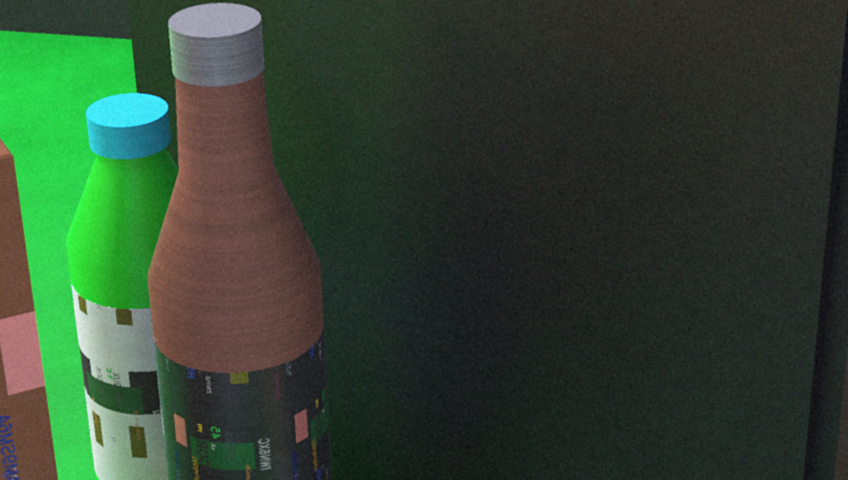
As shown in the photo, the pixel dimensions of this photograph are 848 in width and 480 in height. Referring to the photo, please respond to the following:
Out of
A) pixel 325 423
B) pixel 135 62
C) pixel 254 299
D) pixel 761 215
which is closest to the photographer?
pixel 761 215

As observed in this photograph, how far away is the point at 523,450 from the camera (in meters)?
0.641

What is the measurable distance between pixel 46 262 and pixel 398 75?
1.189ft

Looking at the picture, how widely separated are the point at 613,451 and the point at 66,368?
0.338 meters

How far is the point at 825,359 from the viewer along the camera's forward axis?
0.509 metres

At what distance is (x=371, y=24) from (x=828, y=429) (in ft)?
0.720

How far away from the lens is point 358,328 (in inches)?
27.98

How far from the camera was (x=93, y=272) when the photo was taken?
69.0cm

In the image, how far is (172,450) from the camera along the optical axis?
25.95 inches

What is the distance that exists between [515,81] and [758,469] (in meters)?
0.141

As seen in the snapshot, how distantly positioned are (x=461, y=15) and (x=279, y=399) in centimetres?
14.8

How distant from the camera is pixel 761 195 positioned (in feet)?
1.655

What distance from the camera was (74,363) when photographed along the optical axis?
2.800 ft

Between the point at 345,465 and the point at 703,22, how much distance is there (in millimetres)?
313

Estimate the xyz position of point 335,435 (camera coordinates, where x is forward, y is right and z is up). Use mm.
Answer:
(754, -36, -80)

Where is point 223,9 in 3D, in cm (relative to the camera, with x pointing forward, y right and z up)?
(60.8, -6.6, 7.6)

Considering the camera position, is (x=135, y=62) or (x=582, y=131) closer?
(x=582, y=131)

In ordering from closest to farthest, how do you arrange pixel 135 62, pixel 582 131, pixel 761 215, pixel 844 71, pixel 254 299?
pixel 844 71, pixel 761 215, pixel 582 131, pixel 254 299, pixel 135 62

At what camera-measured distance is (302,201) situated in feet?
2.351

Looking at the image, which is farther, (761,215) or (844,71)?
(761,215)

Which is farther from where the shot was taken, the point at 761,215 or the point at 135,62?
the point at 135,62

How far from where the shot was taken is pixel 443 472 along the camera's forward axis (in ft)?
2.267

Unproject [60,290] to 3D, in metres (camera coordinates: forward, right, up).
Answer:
(0.914, -0.179, -0.025)
